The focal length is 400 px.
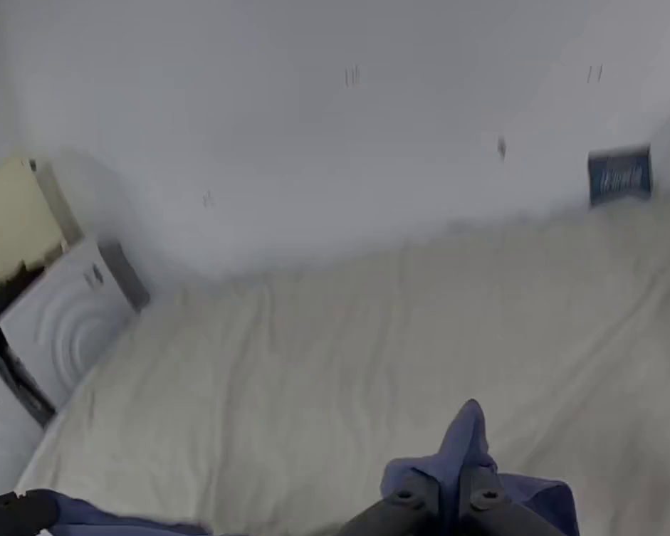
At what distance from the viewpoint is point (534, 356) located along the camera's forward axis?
1.822ft

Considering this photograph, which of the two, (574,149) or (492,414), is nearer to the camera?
(492,414)

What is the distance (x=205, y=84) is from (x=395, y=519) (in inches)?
52.40

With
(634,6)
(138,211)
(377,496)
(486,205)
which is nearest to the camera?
(377,496)

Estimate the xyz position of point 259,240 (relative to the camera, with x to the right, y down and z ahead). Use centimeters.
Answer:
(-26.3, -9.3, 140.3)

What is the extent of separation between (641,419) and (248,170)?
1.219m

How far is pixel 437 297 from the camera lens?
809 mm

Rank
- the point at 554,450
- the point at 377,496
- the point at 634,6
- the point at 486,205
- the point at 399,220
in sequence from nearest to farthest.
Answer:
the point at 554,450, the point at 377,496, the point at 634,6, the point at 486,205, the point at 399,220

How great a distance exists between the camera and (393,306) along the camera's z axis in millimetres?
848

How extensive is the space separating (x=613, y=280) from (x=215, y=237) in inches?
50.49

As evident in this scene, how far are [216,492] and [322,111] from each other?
0.944m

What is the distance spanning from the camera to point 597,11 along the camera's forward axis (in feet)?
2.268

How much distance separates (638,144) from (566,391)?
75.7cm

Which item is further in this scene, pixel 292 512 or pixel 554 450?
pixel 292 512

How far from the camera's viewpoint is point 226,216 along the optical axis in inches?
55.08

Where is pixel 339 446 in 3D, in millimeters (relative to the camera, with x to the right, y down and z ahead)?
(-5, 269, 582)

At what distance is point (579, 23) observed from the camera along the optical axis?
725 mm

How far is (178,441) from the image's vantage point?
0.748m

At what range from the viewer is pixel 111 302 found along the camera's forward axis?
5.219 feet

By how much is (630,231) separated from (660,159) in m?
0.297

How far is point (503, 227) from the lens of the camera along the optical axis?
39.01 inches

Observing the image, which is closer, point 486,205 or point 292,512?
point 292,512

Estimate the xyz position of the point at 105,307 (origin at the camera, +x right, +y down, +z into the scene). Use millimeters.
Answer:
(-978, 143, 1559)
